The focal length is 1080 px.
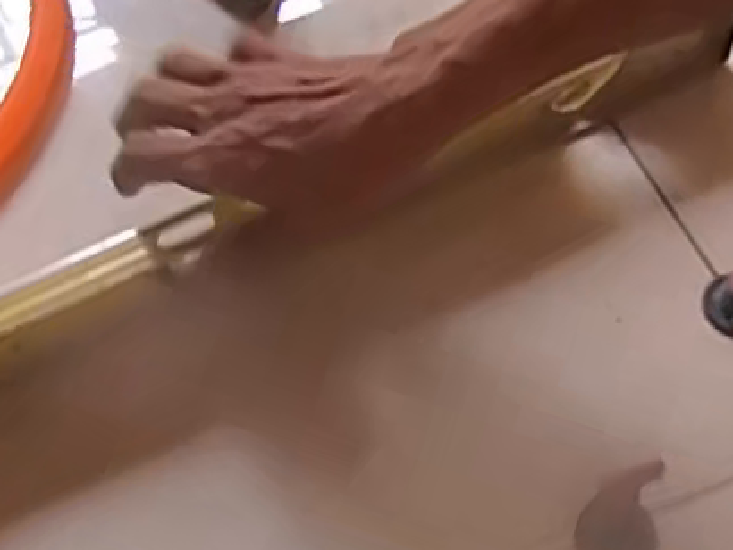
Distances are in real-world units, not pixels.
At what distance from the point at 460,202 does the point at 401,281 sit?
0.06 metres

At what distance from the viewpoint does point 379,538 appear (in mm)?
465

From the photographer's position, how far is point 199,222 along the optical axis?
1.663 ft

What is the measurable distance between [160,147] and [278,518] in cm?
17.0

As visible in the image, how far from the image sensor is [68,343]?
53.2 cm

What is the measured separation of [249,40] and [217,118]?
0.05 metres

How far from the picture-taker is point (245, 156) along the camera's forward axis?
43.6 cm

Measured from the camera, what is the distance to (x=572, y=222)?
544mm

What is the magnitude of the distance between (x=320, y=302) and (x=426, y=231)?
67 millimetres

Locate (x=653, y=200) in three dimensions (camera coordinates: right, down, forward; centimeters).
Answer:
(14.5, -3.7, 54.4)

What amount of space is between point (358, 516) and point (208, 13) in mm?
325

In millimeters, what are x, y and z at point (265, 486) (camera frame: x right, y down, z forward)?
(-45, 95, 482)

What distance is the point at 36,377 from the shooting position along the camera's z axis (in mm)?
532

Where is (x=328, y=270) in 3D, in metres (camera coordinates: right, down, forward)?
(-0.019, -0.002, 0.532)

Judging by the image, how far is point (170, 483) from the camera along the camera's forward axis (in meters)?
0.49

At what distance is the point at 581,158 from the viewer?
56.2 centimetres

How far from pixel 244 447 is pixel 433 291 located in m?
0.12

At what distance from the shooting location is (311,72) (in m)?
0.44
